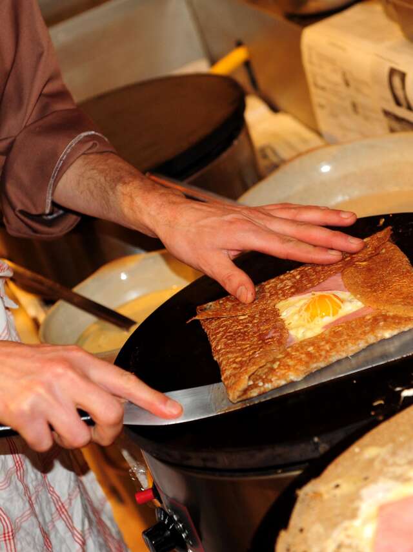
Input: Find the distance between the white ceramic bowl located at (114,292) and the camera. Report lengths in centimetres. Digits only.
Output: 182.0
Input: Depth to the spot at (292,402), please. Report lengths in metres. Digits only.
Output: 1.238
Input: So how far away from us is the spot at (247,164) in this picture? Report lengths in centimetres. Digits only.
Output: 198.8
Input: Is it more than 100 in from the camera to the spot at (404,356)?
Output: no
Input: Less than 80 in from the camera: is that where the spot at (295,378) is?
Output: yes
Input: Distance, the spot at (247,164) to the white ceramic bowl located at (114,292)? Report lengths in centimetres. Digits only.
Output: 34.9
